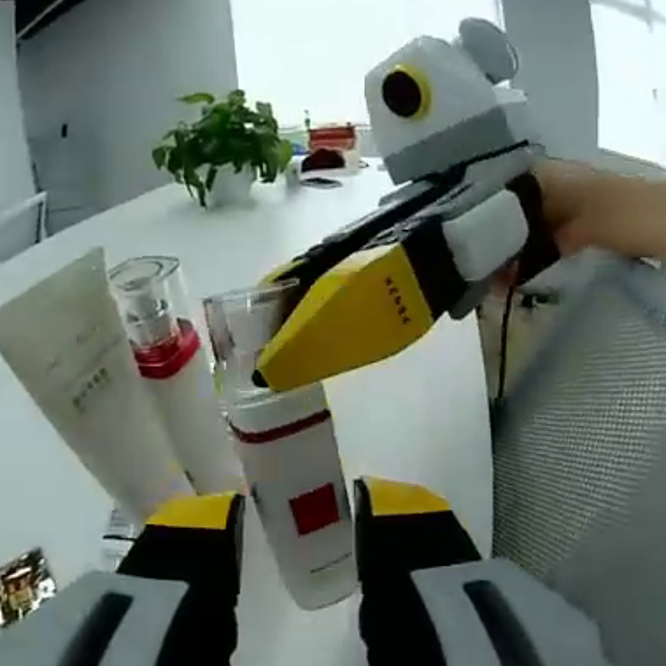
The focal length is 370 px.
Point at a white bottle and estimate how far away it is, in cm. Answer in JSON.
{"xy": [288, 453], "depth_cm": 9.7}
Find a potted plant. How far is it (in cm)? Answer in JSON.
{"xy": [230, 148], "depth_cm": 85.8}
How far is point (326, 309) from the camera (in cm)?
8.9
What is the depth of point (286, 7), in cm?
180.7
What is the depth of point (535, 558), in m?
0.15
